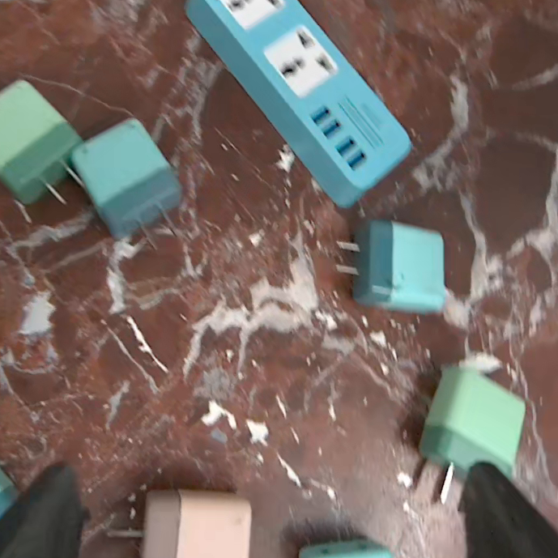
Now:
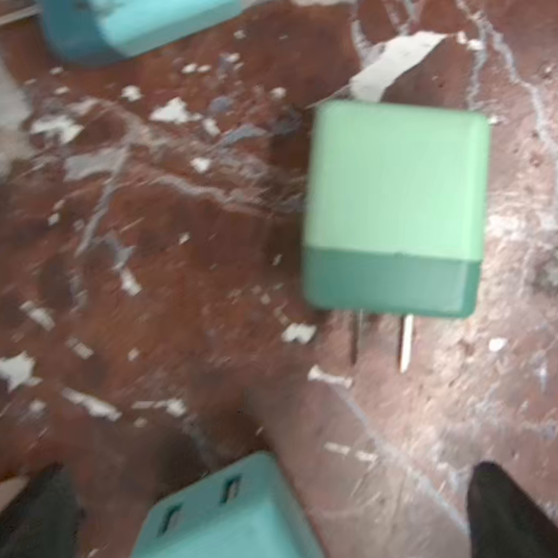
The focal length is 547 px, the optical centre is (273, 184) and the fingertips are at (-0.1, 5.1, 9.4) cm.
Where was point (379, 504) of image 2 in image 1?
out of view
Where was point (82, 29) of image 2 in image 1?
[382, 291]
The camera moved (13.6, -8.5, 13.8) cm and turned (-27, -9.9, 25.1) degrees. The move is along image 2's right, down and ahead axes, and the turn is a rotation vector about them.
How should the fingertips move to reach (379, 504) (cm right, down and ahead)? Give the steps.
Match in image 1: out of view, so can't triangulate
Depth ~ 15.8 cm
Right of the camera ~ 3.1 cm
Down from the camera ~ 8.7 cm
Offset = (right, down, depth) - fingertips = (3.1, 8.7, 15.8) - (-0.1, 5.1, 9.4) = (3.2, 3.6, 6.4) cm
Between the fingers? no
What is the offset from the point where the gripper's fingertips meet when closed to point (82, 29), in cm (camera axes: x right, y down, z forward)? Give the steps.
Match in image 1: (382, 291)
Lens distortion: small
With the camera's turn undone = (382, 291) rotated by (27, 9.9, -25.1) degrees = (470, -52)
Disparity in x = 470 - 82 = 388 px
Pixels from centre = 470 - 273 = 197 px
Depth = (focal length * move right - pixels from centre * move ahead) / disparity = (547 * 13.6 - 197 * 13.8) / 388 = (7439.2 - 2718.6) / 388 = 4720.6 / 388 = 12.2 cm
Right of the camera ~ -4.3 cm
Down from the camera ~ -3.2 cm
Offset = (right, down, depth) - fingertips = (-4.3, -3.2, 12.2) - (-0.1, 5.1, 9.4) = (-4.2, -8.3, 2.8) cm
Between the fingers? no
